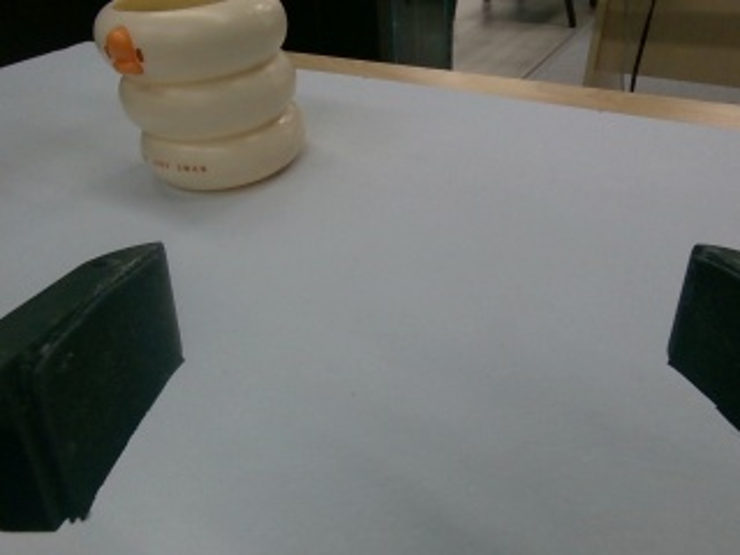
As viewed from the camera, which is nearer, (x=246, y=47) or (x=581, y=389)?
(x=581, y=389)

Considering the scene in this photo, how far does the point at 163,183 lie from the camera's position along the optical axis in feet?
1.07

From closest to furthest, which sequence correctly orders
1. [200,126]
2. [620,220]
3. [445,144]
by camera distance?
[620,220] → [200,126] → [445,144]

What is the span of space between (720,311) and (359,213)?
218mm

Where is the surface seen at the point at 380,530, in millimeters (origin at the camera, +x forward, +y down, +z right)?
(145, 74, 3)

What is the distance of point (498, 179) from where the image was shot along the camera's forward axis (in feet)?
0.96

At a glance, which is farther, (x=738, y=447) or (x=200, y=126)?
(x=200, y=126)

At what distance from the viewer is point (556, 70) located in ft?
7.40

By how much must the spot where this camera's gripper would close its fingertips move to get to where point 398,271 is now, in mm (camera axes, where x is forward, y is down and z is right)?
(124, -9, -1)

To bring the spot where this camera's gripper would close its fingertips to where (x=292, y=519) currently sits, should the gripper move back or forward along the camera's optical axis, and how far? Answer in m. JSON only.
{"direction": "forward", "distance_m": 0.039}

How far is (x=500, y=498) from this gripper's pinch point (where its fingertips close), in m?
0.07

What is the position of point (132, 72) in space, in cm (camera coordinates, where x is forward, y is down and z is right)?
(25.9, -10.4, -12.0)

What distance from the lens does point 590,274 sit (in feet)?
0.72

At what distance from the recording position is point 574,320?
200 millimetres

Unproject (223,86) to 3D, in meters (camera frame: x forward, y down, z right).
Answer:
(0.269, -0.101, -0.077)

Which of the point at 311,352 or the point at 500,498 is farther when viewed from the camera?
the point at 311,352

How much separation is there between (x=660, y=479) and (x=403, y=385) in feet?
0.28

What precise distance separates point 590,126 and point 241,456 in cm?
30.7

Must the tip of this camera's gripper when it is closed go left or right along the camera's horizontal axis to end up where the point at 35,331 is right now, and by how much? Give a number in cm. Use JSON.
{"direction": "left", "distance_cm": 5.5}

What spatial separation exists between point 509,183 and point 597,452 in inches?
6.77

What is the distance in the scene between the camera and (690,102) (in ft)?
1.28

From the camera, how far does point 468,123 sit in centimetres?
35.8

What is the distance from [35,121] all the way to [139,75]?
240 millimetres

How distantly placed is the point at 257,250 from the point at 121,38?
0.12 metres

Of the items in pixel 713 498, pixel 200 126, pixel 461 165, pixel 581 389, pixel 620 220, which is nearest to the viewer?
pixel 713 498

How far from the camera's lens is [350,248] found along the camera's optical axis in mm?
254

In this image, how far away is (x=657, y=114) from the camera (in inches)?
14.87
